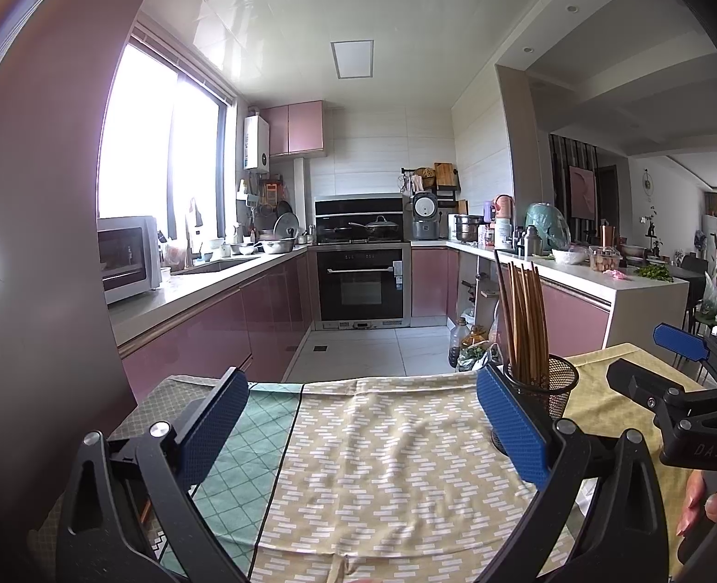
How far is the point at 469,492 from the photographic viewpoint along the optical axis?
21.3cm

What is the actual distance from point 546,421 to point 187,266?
5.624 ft

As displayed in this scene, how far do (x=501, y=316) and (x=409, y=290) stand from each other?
1142 mm

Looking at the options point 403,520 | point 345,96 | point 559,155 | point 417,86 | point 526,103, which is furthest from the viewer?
point 559,155

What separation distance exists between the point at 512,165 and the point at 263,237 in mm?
2101

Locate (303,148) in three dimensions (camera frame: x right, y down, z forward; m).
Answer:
(-0.555, -1.426, 2.552)

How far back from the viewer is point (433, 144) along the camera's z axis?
108.34 inches

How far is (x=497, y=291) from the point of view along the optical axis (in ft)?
5.572

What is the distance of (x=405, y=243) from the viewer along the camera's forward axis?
8.049 ft

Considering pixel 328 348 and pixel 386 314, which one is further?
pixel 386 314

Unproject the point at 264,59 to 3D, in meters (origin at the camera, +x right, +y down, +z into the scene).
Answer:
(-0.718, -1.749, 1.524)

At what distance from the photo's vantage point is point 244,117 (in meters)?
2.169

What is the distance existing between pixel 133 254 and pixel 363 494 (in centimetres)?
89.0

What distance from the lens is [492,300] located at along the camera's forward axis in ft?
5.761

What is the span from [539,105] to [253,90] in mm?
2946

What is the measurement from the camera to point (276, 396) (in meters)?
0.395

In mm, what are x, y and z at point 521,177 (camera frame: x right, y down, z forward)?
(1145, -802, 1643)

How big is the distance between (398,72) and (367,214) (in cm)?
143.0

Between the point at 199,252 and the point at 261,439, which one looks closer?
the point at 261,439

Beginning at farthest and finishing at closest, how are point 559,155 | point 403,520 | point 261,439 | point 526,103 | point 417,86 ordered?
point 559,155
point 417,86
point 526,103
point 261,439
point 403,520

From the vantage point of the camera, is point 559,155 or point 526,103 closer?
point 526,103

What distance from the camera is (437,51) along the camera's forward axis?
1512mm

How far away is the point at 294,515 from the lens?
0.653 feet
